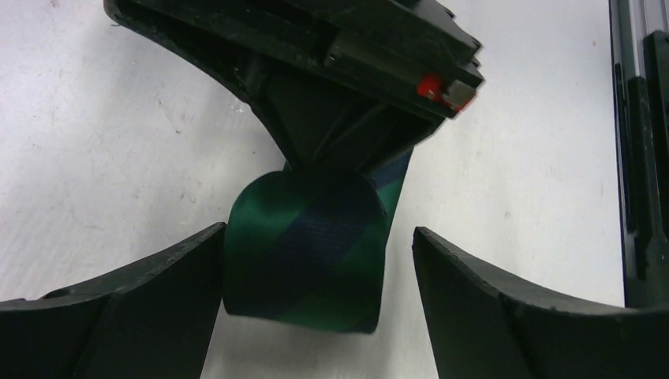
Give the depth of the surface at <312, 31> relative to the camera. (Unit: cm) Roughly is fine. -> About 8 centimeters.
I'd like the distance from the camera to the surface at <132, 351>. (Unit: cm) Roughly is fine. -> The depth is 8 centimeters.
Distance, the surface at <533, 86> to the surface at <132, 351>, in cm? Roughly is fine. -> Estimated: 29 centimeters.
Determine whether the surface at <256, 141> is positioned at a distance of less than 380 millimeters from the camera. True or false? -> true
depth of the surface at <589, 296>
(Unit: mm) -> Roughly 212 millimeters from the viewpoint.
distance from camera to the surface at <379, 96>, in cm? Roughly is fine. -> Its depth is about 10 centimeters.
